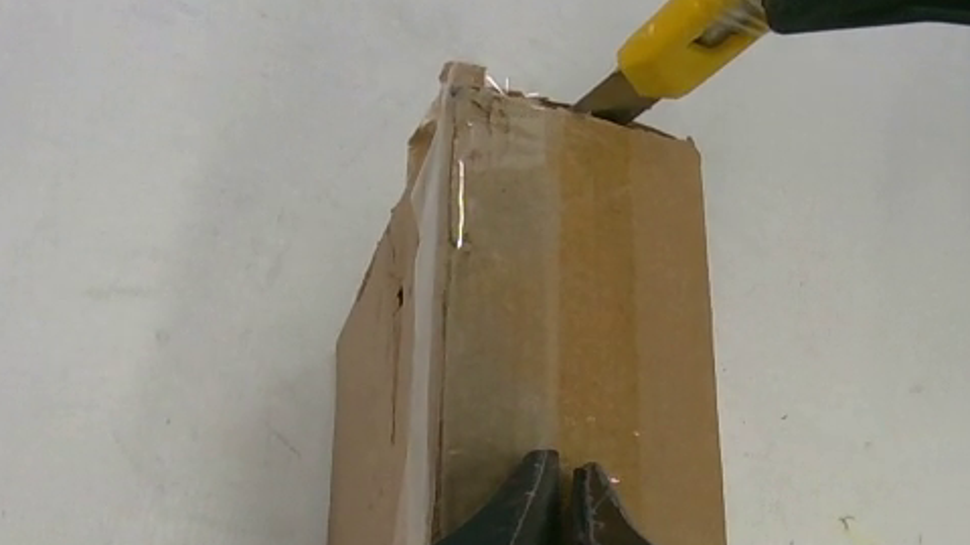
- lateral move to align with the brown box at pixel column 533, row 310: left 0.7 cm
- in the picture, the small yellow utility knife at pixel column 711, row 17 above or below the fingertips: above
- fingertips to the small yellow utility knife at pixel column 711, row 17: 9.1 cm
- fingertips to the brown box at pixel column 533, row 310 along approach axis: 3.2 cm
